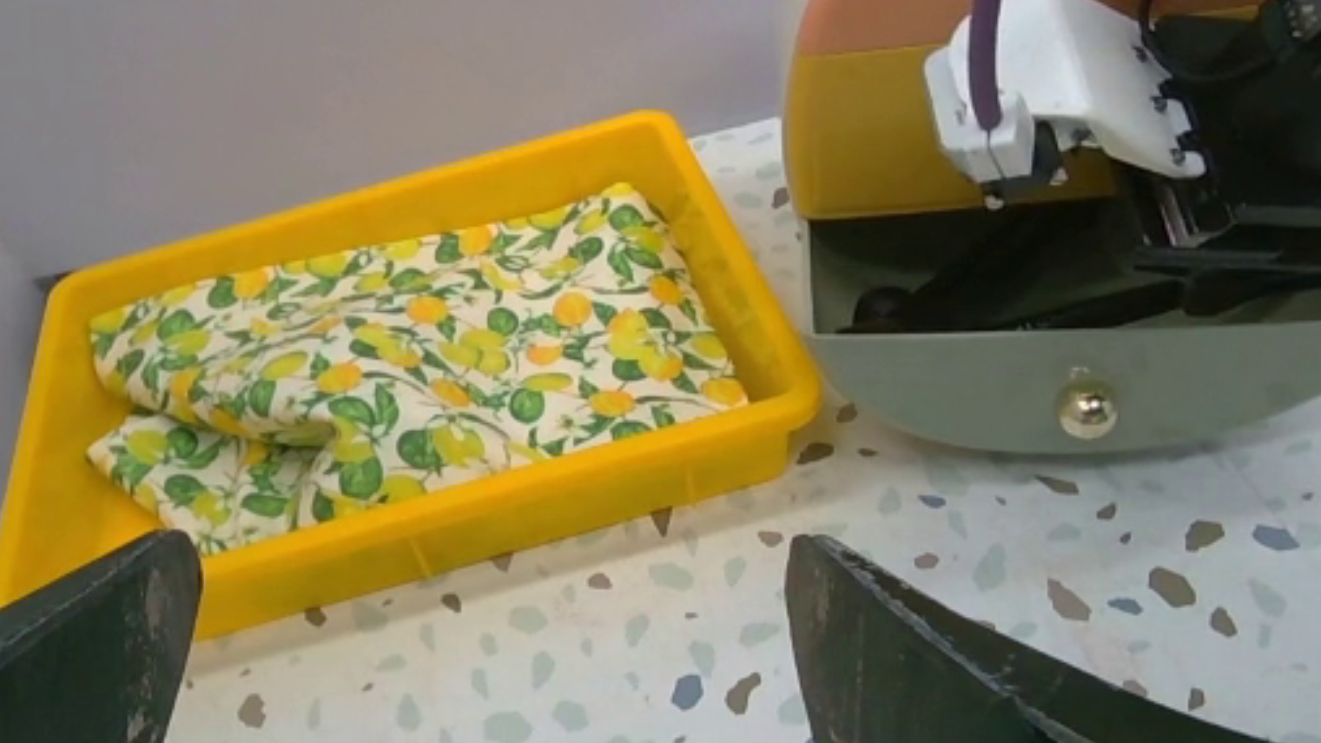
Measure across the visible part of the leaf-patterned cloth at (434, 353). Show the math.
True size ≈ 33.0 cm
Edges: (90, 450), (690, 282)
Apparent size = sqrt((690 - 90)^2 + (450 - 282)^2) = 623 px
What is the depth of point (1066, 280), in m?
0.45
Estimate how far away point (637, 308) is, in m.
0.53
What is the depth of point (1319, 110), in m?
0.29
